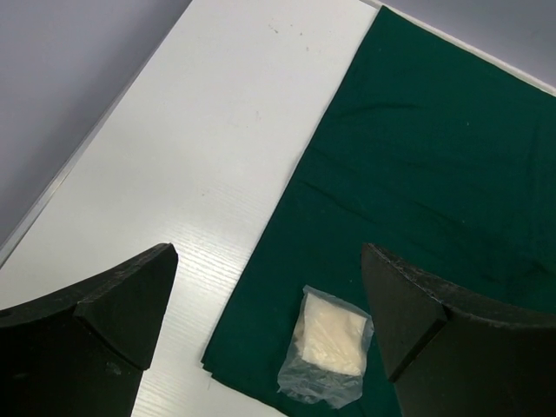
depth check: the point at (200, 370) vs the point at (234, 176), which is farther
The point at (234, 176)
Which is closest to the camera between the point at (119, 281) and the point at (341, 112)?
The point at (119, 281)
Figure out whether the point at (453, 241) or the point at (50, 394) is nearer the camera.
The point at (50, 394)
